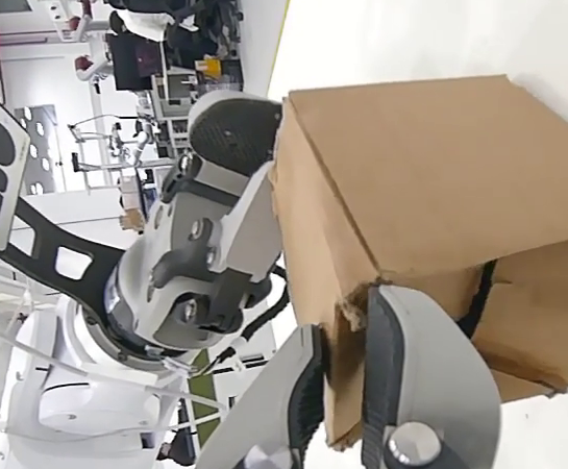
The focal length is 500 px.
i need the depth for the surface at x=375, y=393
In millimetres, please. 100 mm.
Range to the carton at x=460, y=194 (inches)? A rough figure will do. Depth: 5 in.
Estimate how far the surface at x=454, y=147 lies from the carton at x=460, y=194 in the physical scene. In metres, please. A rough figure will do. About 0.02 m apart.
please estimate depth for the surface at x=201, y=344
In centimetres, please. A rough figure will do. Looks like 23 cm.
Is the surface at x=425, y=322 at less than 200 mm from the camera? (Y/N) Y
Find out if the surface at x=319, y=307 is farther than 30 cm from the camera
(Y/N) N
